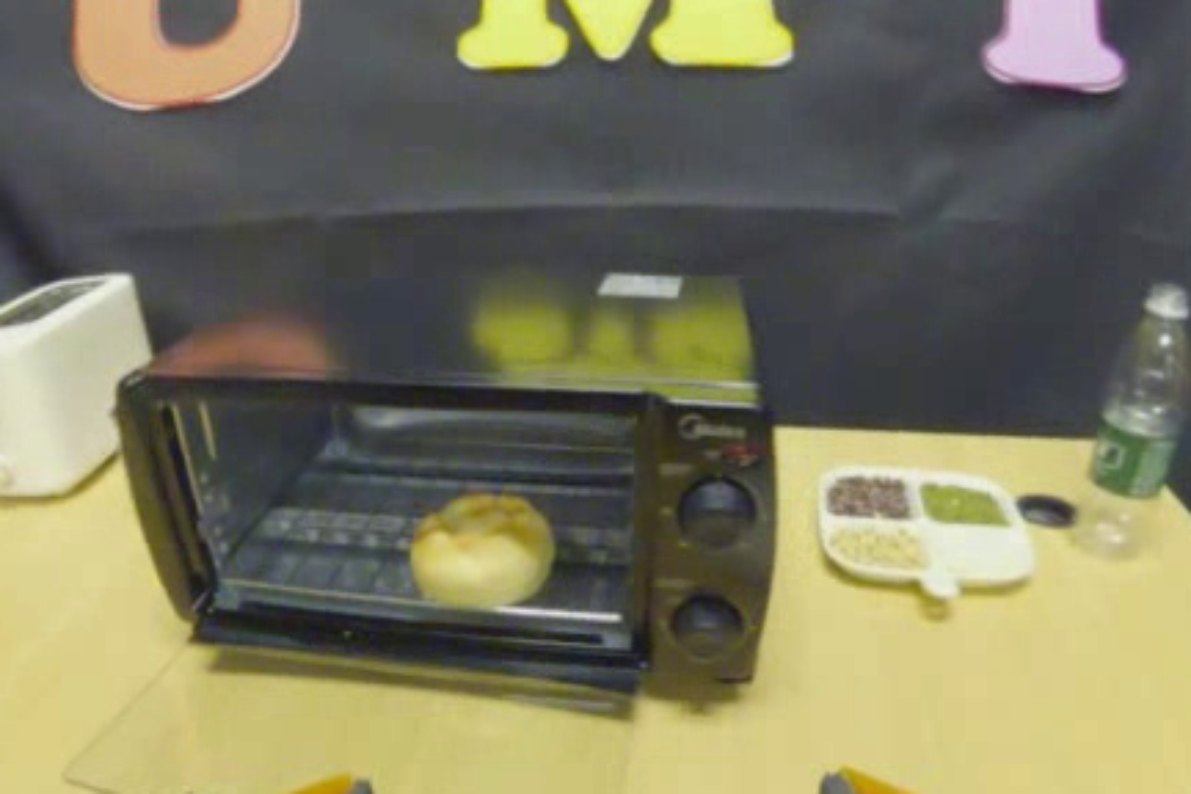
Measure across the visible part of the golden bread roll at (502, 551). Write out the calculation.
Real size: about 8.5 cm
Edges: (412, 551), (552, 551)
Apparent size = 552 - 412 = 140 px
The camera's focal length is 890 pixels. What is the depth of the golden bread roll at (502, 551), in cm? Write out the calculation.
Distance = focal length * real size / apparent size = 890 * 8.5 / 140 = 54.0 cm
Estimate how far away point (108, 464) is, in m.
0.759
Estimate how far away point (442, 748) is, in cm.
44.8
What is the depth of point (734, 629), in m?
0.465
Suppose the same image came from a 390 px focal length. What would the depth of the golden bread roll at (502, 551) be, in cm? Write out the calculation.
Distance = focal length * real size / apparent size = 390 * 8.5 / 140 = 23.7 cm
